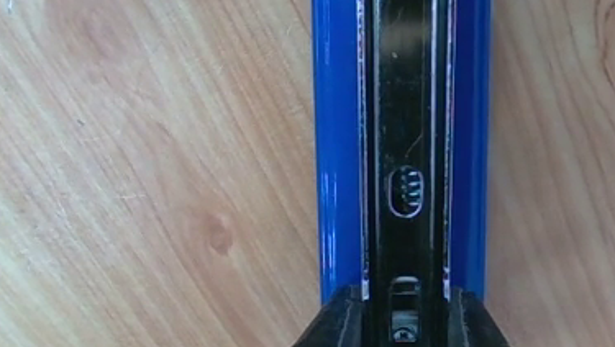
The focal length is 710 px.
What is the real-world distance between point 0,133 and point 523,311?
120 millimetres

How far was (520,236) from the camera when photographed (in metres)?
0.16

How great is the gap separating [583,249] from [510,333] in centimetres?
2.7

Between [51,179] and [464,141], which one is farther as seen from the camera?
[51,179]

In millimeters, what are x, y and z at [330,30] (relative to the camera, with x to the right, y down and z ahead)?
(4, -25, 126)

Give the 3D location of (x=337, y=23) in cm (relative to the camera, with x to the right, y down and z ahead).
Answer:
(0.6, -2.6, 12.4)

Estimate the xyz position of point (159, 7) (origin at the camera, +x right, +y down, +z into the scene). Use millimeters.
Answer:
(-27, -31, 141)

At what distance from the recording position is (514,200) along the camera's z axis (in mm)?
155

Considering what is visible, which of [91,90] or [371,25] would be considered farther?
[91,90]

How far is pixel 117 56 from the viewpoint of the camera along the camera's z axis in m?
0.14

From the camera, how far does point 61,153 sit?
149 mm

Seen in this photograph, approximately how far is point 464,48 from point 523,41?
25 mm

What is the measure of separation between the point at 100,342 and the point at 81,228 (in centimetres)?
2.8

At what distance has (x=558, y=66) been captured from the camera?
146 millimetres

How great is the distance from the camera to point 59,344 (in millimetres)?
163

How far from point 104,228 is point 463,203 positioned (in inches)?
2.99

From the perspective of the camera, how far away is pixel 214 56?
14.4 centimetres

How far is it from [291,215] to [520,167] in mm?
52

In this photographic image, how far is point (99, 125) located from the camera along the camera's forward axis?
5.82 inches

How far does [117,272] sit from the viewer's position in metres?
0.16
